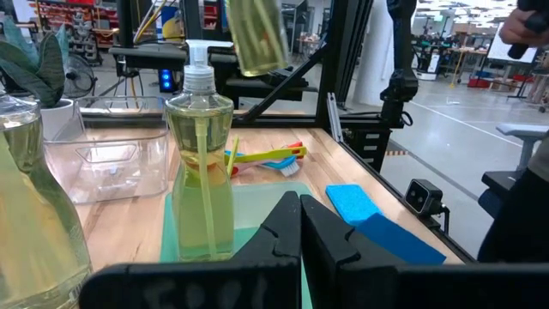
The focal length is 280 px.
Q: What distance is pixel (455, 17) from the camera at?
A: Looks like 435.8 cm.
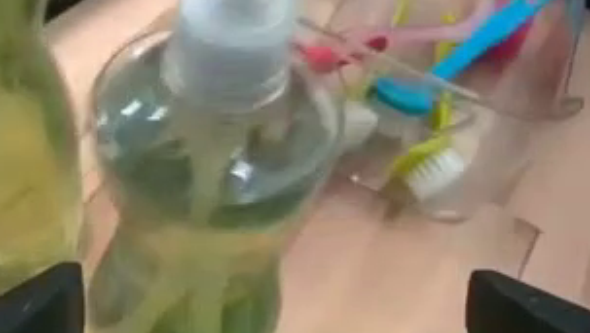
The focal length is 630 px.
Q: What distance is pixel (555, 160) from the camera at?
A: Looks like 48.7 cm.
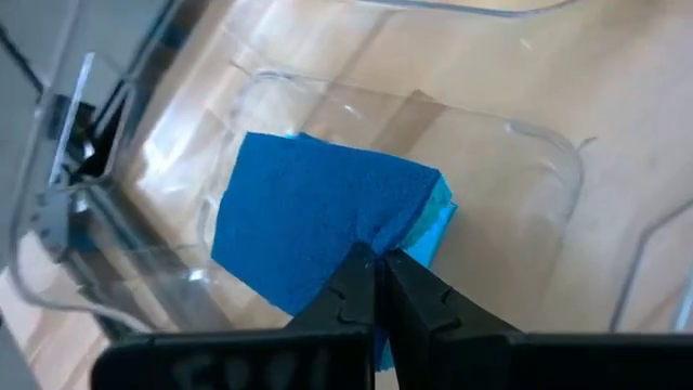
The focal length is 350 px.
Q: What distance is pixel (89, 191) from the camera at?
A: Looks like 29.5 cm.
